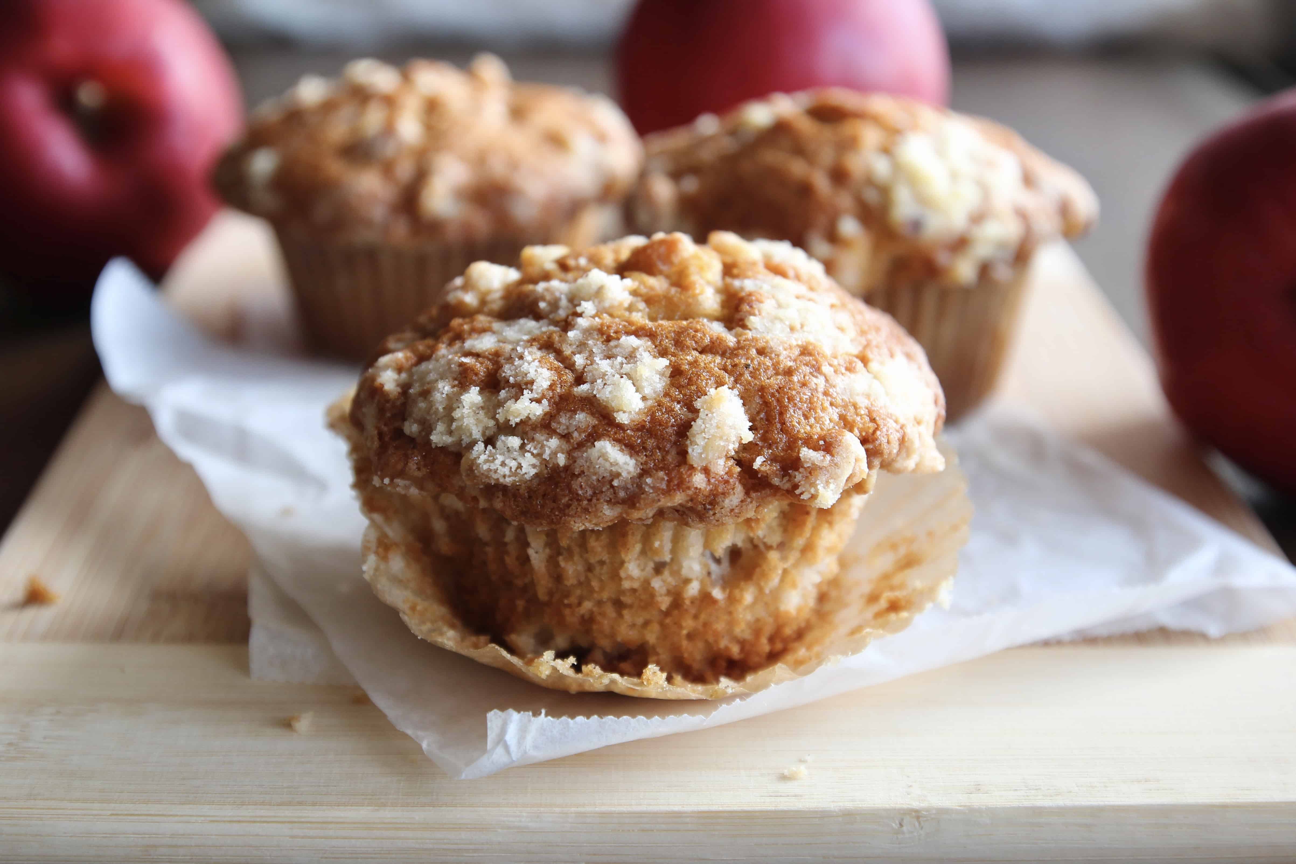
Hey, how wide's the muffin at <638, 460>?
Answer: roughly 7.9 centimeters
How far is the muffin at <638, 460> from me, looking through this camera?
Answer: roughly 22.6 centimeters
